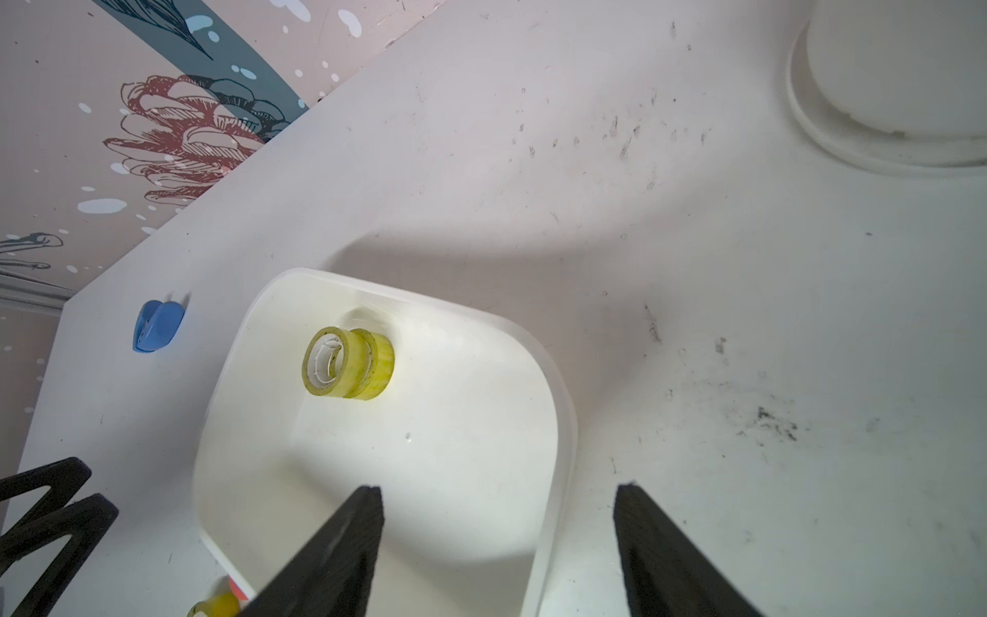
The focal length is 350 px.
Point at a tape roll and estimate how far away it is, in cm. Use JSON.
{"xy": [375, 380], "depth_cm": 24.8}
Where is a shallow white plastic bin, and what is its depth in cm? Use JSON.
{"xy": [464, 440], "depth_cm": 22.2}
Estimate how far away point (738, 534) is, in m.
0.16
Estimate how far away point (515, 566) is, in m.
0.19
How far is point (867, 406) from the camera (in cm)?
14.9
